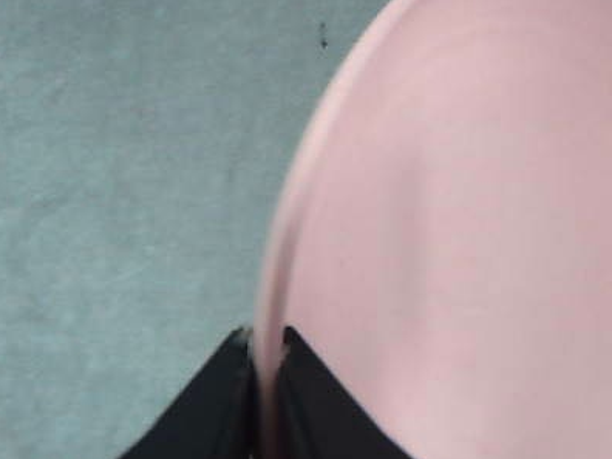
Q1. Work out which of the point at (84, 115) and the point at (223, 385) is closer to the camera.
A1. the point at (223, 385)

Q2. what is distance between the point at (244, 452) and the point at (129, 359)
Use cm. No need to be exact. Spell it out.
A2. thirty-five centimetres

Q3. What is the depth value of the point at (244, 452) in cm? No need to be exact. Spell it out.
A3. eleven centimetres

Q4. Estimate how far from the lens the point at (129, 359) is. Use cm. No need to be exact. Spell it out.
A4. forty-four centimetres

Q5. am i right that the point at (8, 336) is further from camera than the point at (326, 436)
Write 1 for yes and 0 for no.
A5. 1

